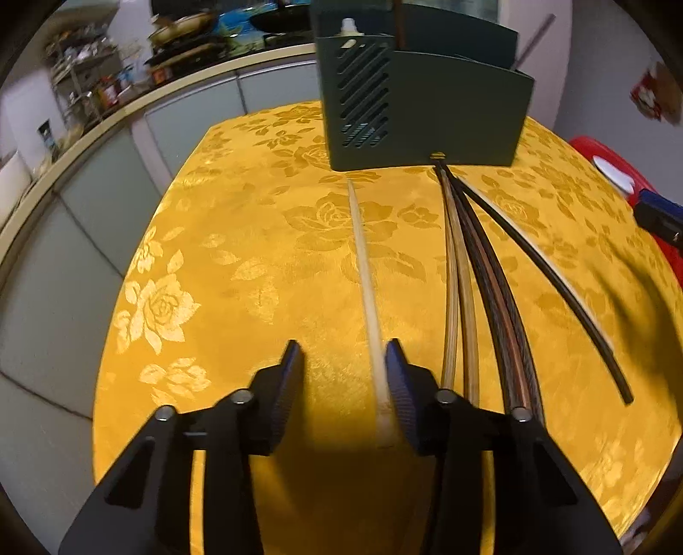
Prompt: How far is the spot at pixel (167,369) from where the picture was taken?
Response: 13 centimeters

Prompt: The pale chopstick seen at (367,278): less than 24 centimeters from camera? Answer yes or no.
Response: Yes

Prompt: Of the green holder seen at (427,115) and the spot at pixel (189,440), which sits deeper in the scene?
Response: The green holder seen at (427,115)

